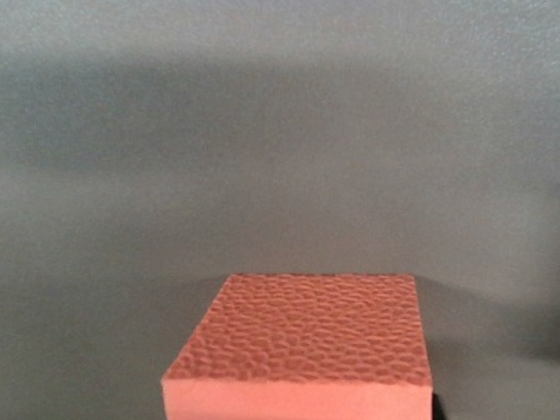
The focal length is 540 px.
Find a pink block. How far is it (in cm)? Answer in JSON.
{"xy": [297, 384], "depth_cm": 11.2}
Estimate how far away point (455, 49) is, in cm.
14.6
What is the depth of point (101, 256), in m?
0.171
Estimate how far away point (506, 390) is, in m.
0.179
